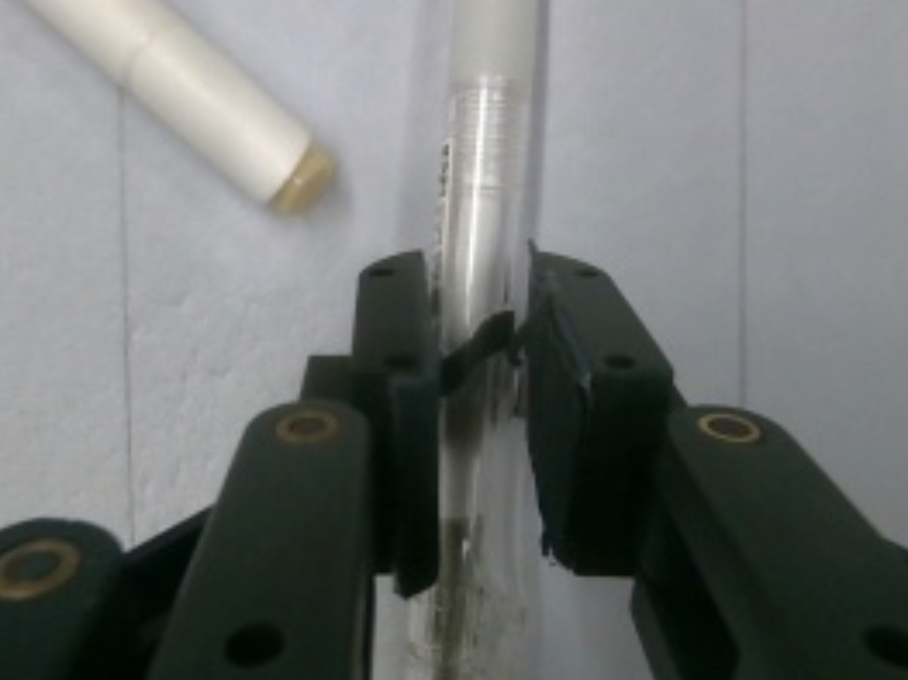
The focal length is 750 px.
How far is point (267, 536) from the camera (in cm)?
6.5
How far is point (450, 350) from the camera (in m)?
0.100
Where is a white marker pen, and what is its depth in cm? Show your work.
Position in the image: (112, 18)
Opposite edges: (146, 103), (202, 38)
Apparent size = √((202 − 146)² + (103 − 38)²) = 86 px
Actual size ≈ 1.2 cm
Depth = focal length × actual size ÷ apparent size = 750 × 1.2 ÷ 86 = 10.5 cm
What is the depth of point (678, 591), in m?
0.080
